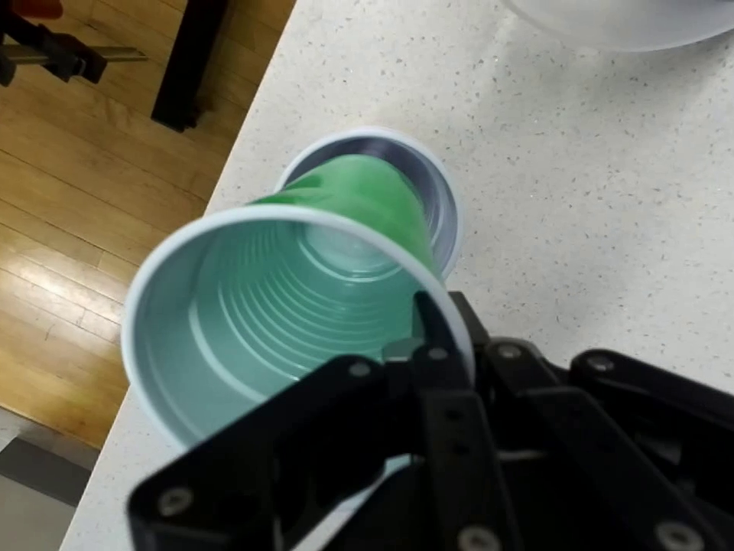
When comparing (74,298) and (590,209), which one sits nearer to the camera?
(590,209)

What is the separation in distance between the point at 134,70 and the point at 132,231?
348mm

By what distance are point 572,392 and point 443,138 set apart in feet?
0.960

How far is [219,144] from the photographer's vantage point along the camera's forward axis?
1180mm

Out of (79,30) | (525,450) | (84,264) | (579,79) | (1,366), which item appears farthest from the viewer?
(1,366)

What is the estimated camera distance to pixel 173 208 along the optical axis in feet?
4.037

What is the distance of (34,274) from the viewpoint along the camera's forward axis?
4.223 ft

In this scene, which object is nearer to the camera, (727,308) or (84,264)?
(727,308)

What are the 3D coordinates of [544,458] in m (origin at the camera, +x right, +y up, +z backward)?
(0.030, -0.031, -0.097)

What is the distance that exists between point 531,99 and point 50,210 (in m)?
1.194

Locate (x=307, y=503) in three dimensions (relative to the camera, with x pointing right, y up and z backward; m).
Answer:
(-0.011, -0.044, -0.107)

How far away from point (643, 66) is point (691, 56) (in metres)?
0.028

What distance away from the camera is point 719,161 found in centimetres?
37.8

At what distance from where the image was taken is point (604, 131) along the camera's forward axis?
0.373 meters

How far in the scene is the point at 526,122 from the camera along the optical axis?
372 mm

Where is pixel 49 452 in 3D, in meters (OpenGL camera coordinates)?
(-0.852, -0.475, -1.464)

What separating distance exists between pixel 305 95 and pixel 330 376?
0.288 meters

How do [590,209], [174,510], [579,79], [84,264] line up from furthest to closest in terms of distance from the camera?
[84,264] > [590,209] > [579,79] > [174,510]

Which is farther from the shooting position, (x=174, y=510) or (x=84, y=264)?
(x=84, y=264)

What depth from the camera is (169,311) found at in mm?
167

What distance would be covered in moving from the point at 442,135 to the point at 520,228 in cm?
8.5

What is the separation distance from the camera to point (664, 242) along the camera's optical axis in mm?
398

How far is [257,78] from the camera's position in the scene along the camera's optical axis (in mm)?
1132
